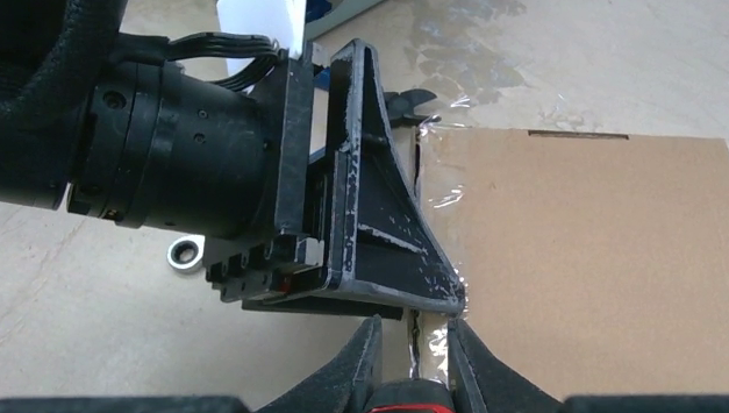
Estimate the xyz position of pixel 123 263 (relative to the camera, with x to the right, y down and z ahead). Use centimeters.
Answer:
(-14.3, 3.5, 31.9)

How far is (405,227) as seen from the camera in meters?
0.208

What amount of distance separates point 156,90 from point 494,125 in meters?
0.257

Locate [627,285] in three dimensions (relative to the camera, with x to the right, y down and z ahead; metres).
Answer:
(0.129, 0.039, 0.232)

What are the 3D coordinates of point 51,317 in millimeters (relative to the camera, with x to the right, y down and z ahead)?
(-176, 63, 304)

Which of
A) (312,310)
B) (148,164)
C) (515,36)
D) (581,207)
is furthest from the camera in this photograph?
(515,36)

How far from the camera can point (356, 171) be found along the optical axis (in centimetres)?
18.1

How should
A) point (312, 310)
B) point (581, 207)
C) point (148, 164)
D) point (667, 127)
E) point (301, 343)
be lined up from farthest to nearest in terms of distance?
point (667, 127)
point (301, 343)
point (581, 207)
point (312, 310)
point (148, 164)

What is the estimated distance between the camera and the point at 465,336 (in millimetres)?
122

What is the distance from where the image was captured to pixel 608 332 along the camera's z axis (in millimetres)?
221

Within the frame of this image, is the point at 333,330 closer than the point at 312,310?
No

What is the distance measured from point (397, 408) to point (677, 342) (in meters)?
0.191

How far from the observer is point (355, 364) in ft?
0.343

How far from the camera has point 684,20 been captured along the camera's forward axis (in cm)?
42.0

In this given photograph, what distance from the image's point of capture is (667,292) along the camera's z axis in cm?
23.0

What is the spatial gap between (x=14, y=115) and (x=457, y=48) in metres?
0.327

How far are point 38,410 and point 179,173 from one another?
139mm

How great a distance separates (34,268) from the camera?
1.049ft

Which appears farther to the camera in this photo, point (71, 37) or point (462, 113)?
point (462, 113)

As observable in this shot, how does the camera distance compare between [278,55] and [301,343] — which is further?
[301,343]

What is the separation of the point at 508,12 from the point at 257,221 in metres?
0.340

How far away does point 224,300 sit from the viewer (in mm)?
210

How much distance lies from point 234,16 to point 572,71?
0.926 feet
